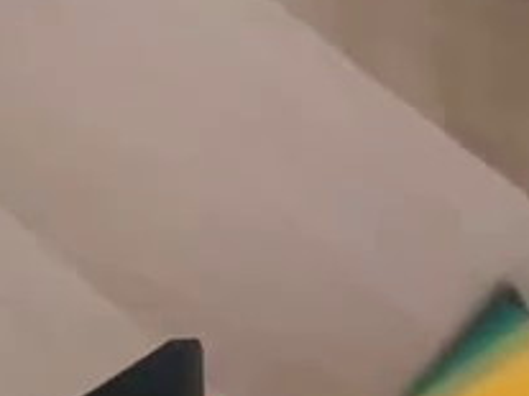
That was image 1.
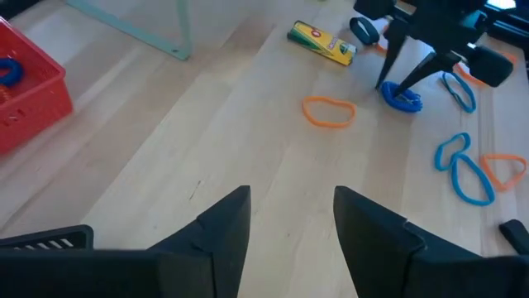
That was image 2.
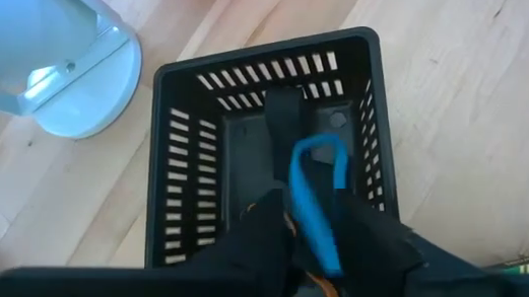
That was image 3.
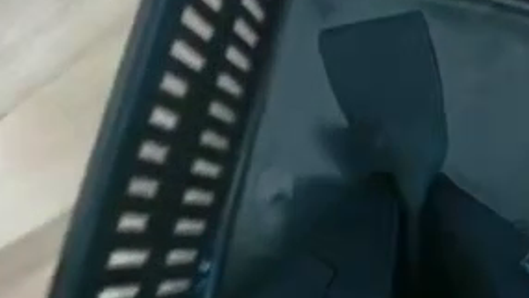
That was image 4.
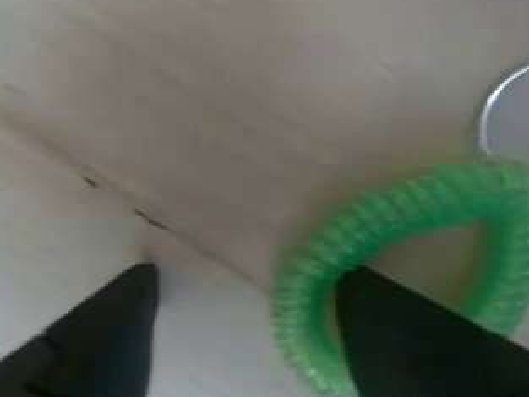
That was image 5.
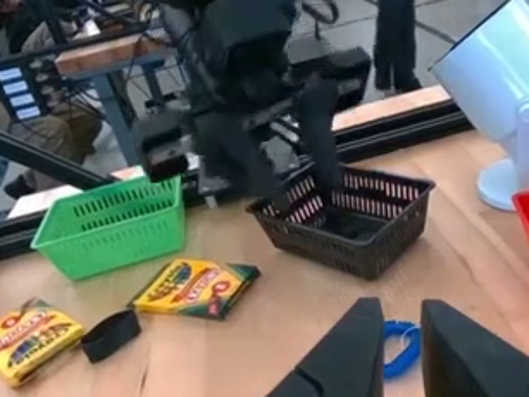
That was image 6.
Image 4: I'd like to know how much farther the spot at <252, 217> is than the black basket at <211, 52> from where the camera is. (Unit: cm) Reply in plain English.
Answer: With the black basket at <211, 52> set to zero depth, the spot at <252, 217> sits at 2.3 centimeters.
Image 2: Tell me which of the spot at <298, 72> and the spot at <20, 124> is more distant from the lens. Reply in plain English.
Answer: Between the spot at <298, 72> and the spot at <20, 124>, the one lying at greater depth is the spot at <298, 72>.
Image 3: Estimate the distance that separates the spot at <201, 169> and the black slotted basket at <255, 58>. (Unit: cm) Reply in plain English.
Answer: Taking depth into account, the spot at <201, 169> and the black slotted basket at <255, 58> are 7.4 centimeters apart.
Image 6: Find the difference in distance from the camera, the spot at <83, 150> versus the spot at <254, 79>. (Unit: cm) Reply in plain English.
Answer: The front-to-back separation from the spot at <254, 79> back to the spot at <83, 150> is 175.5 centimeters.
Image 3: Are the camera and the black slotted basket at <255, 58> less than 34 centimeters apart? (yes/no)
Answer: Yes.
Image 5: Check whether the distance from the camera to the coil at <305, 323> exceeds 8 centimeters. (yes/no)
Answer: Yes.
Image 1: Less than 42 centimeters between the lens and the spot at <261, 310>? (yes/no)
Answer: Yes.
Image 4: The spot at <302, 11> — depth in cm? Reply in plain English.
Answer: The camera is separated from the spot at <302, 11> by 16.1 centimeters.
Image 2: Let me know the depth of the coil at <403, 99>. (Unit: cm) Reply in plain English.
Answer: Judging by eye, the coil at <403, 99> is 36.7 centimeters from the camera.
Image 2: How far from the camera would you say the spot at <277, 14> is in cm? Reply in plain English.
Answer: In camera coordinates, the spot at <277, 14> has a depth of 42.4 centimeters.
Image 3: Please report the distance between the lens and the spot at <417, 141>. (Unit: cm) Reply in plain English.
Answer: The camera's distance to the spot at <417, 141> comes out to 17.5 centimeters.
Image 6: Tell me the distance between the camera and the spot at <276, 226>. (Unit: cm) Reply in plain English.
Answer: Seen from the camera, the spot at <276, 226> lies at a depth of 54.6 centimeters.
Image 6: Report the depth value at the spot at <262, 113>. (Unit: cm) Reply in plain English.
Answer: Along the camera's viewing axis, the spot at <262, 113> is 41.1 centimeters out.
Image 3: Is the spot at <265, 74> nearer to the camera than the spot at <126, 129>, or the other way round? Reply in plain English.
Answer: Of the spot at <126, 129> and the spot at <265, 74>, nearest the camera position is the spot at <265, 74>.
